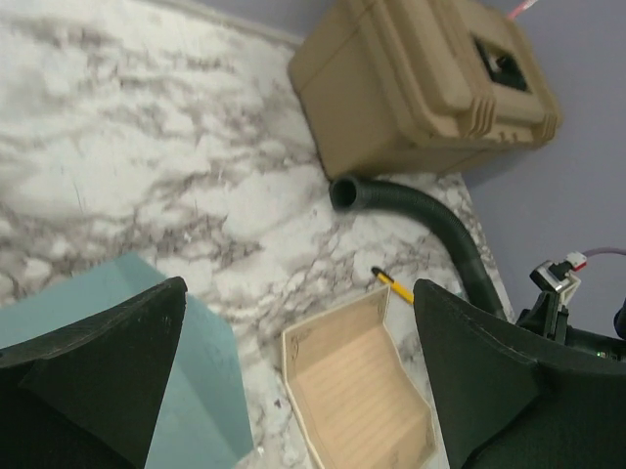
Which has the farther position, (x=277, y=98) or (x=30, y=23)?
(x=277, y=98)

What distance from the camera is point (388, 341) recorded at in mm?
530

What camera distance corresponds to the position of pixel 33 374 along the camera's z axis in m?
0.069

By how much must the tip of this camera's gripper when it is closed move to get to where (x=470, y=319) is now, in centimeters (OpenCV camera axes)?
(4.7, 0.2, -5.0)

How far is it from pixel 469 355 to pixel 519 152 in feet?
2.641

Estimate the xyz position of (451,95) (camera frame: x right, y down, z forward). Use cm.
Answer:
(14.4, -15.3, 40.5)

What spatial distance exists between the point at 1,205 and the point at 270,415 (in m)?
0.305

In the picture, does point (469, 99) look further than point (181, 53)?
No

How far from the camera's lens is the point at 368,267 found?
55.5 centimetres

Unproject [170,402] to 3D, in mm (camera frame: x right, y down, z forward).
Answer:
(-129, 144, 336)

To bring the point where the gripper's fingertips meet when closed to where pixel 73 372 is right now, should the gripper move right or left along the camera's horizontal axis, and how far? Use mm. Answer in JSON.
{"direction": "left", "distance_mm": 45}

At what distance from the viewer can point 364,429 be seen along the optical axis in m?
0.456

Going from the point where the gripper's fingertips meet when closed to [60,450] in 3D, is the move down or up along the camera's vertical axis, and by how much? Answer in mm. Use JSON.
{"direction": "down", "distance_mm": 24}

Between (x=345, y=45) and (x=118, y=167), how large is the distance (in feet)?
1.021

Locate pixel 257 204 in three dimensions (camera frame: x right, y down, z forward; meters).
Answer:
(-0.071, -0.042, 0.468)

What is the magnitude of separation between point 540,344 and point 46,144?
405 mm

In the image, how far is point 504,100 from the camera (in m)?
0.497

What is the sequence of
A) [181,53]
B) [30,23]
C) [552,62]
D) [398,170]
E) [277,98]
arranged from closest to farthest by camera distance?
[30,23] → [181,53] → [277,98] → [398,170] → [552,62]

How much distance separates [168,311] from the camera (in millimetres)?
132

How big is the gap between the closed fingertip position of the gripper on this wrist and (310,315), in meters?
0.321

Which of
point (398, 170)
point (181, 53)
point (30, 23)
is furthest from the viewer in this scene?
point (398, 170)

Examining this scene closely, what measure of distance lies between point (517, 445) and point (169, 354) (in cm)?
10.7

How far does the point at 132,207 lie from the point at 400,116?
0.974 feet

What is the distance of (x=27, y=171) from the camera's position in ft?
1.069

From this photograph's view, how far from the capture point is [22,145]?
0.330 metres

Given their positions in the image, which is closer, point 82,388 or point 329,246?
point 82,388

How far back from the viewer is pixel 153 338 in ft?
0.391
